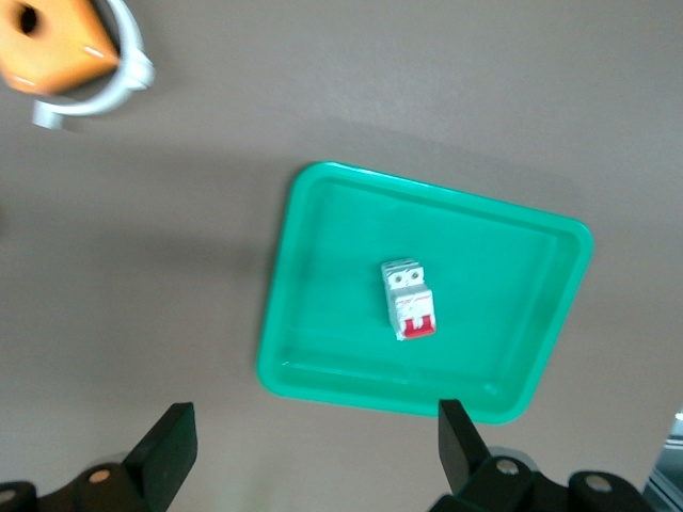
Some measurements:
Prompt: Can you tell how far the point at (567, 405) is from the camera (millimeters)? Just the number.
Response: 547

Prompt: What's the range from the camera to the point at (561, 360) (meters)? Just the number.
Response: 0.523

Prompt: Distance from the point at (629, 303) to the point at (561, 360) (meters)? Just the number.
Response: 0.107

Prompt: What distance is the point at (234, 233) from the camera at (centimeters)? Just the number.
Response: 42.8

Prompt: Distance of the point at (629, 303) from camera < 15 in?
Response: No

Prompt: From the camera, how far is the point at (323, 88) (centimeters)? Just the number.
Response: 39.5

